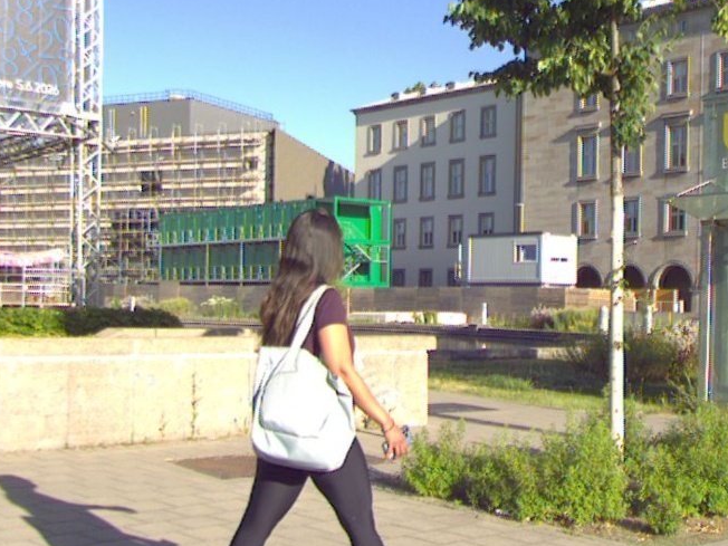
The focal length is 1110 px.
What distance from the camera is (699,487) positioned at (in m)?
7.35

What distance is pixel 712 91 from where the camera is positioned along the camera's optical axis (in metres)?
15.1

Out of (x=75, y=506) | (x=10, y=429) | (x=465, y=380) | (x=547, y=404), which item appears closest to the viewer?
(x=75, y=506)

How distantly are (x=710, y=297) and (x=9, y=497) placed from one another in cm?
1041

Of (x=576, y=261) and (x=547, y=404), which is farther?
(x=576, y=261)

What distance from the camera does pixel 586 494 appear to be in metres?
7.08

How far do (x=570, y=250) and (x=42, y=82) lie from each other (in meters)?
50.0

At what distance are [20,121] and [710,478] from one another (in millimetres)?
12079

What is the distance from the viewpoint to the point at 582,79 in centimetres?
774

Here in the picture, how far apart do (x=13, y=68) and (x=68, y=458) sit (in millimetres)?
8727

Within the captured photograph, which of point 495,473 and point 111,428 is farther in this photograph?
point 111,428

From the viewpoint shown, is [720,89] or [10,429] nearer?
[10,429]

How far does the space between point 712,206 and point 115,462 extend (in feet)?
30.5

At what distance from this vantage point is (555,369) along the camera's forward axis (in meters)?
19.3

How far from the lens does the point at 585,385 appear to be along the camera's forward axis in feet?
58.3

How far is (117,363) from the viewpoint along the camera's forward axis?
32.3 feet

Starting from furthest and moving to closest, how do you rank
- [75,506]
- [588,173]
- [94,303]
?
[588,173] > [94,303] > [75,506]

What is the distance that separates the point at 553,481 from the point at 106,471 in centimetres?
335

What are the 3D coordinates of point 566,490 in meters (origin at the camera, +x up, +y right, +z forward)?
(-1.37, 1.33, 7.11)

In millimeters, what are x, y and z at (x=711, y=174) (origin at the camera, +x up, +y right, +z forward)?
(1298, 4788, 15031)

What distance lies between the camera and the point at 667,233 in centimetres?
6888

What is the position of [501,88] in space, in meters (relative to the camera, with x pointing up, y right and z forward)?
(1.37, 1.08, 8.57)

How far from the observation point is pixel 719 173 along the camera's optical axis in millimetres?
14738
